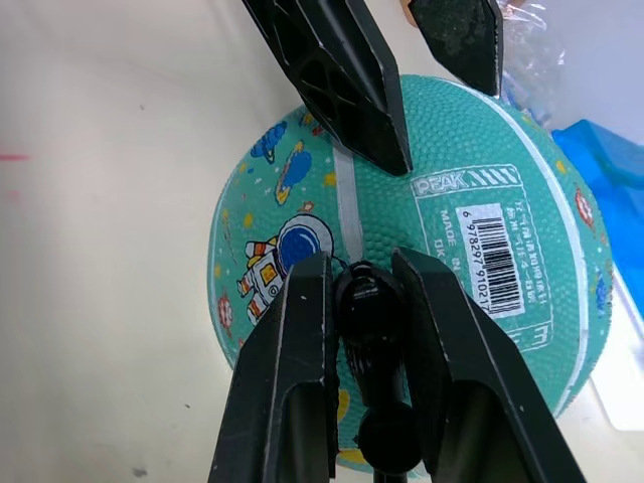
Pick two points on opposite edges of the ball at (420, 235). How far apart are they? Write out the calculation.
Physical size ≈ 13.5 cm
Opposite edges: (217, 204), (611, 264)
Apparent size = √((611 − 217)² + (264 − 204)²) = 399 px
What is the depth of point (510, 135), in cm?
11.9
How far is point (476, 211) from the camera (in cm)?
10.6
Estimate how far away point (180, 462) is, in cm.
17.7
